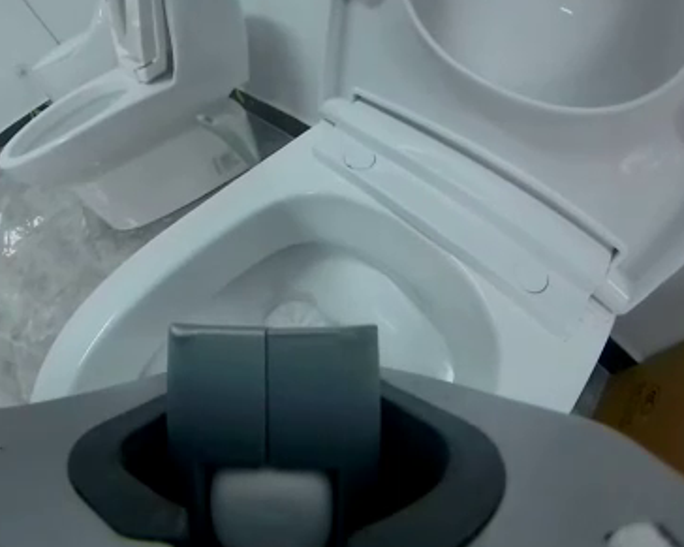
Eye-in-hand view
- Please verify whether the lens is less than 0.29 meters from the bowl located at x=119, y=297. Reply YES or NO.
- YES
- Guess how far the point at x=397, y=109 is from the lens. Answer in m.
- 0.260 meters
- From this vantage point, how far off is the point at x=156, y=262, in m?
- 0.229 meters
